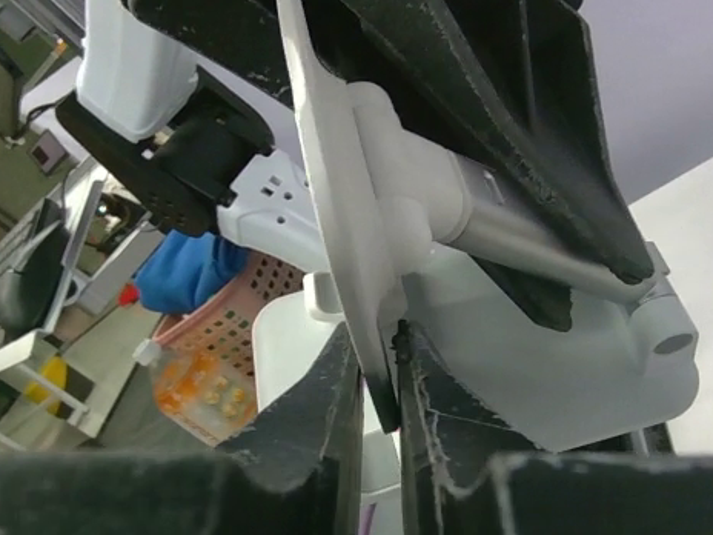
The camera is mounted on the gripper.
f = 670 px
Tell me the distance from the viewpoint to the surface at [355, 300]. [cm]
11.4
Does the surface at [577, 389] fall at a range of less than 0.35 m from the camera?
Yep.
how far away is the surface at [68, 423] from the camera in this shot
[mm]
4010
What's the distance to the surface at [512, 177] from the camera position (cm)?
13.8
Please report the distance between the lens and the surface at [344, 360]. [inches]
4.5
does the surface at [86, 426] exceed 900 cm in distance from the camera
Nope.
